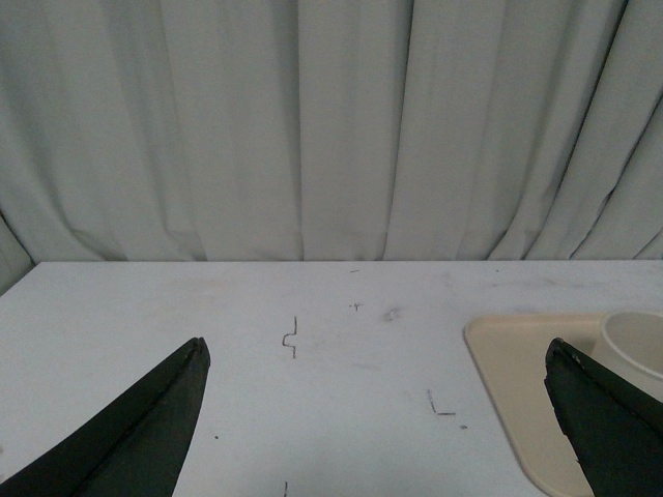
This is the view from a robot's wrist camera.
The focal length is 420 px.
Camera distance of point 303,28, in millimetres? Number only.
425
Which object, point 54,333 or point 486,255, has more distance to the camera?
point 486,255
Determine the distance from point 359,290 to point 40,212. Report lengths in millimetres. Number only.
447
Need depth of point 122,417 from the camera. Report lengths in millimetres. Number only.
71
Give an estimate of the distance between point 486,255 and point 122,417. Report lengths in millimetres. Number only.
621
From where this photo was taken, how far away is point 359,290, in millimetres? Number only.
568
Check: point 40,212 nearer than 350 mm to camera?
no
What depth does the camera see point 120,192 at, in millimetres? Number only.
533
